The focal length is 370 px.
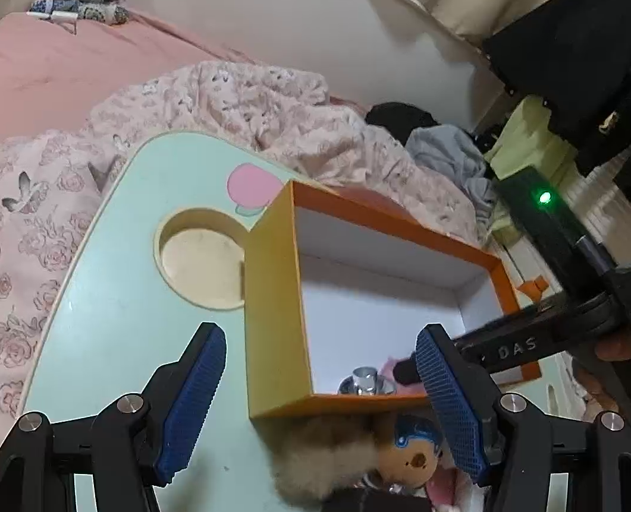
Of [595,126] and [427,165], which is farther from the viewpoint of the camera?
[427,165]

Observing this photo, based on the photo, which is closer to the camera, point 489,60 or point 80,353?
point 80,353

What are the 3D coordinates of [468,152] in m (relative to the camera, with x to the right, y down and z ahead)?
(0.583, -0.389, 1.262)

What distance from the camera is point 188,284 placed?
0.257 m

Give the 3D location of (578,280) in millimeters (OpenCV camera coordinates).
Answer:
(141, 15, 159)

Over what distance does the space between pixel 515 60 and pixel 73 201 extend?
1385 mm

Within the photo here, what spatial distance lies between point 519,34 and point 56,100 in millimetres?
1488

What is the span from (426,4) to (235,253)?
130.4 centimetres

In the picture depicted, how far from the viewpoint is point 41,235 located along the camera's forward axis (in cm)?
25.6

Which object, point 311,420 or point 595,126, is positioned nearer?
point 311,420

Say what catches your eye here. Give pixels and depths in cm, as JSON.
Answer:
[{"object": "orange box", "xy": [271, 302], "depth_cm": 22.4}, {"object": "mint-green table", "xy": [113, 313], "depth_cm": 20.8}, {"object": "brown furry doll", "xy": [320, 457], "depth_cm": 18.3}]

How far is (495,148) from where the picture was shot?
1192 millimetres

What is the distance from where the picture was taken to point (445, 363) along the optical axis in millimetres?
94

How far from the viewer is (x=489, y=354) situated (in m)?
0.172

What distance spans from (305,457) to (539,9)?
1.587m

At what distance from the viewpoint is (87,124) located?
23.17 inches

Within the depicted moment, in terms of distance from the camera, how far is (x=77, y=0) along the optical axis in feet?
2.761

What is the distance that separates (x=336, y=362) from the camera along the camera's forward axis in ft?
0.877
